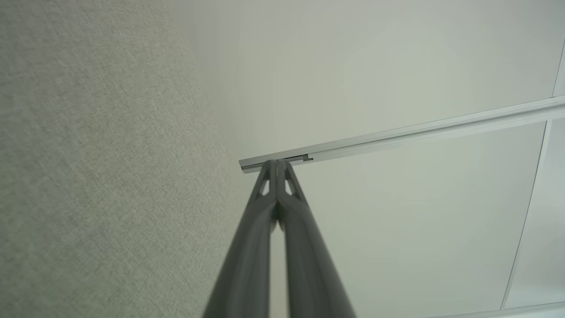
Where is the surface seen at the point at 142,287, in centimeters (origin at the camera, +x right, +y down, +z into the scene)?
(-11.3, 10.4, 17.5)

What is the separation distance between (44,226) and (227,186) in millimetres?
238

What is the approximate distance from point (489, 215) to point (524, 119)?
351 mm

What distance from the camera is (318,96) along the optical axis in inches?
25.90

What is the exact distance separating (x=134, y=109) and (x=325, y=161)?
638 millimetres

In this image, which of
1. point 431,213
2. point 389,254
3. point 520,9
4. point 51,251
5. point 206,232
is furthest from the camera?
point 389,254

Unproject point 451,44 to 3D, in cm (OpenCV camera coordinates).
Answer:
(44.7, -30.4, 55.5)

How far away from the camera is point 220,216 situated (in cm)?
31.0

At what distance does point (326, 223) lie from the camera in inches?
35.14

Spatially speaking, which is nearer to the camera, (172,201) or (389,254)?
(172,201)

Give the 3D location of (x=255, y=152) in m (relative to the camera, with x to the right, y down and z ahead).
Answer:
(-0.094, -0.024, 0.771)

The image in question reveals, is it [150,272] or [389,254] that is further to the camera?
[389,254]

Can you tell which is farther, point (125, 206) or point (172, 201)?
point (172, 201)

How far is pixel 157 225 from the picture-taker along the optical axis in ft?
0.660

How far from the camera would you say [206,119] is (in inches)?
13.09

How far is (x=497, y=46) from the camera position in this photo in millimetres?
541

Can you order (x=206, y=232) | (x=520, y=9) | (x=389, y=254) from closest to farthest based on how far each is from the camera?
1. (x=206, y=232)
2. (x=520, y=9)
3. (x=389, y=254)

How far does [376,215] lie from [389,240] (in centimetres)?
14.2

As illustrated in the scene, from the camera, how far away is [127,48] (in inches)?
8.10

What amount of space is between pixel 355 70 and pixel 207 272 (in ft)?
1.972

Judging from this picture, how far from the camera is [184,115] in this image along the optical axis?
0.279 metres

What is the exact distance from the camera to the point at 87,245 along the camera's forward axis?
0.466ft

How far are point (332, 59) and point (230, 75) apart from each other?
301 mm
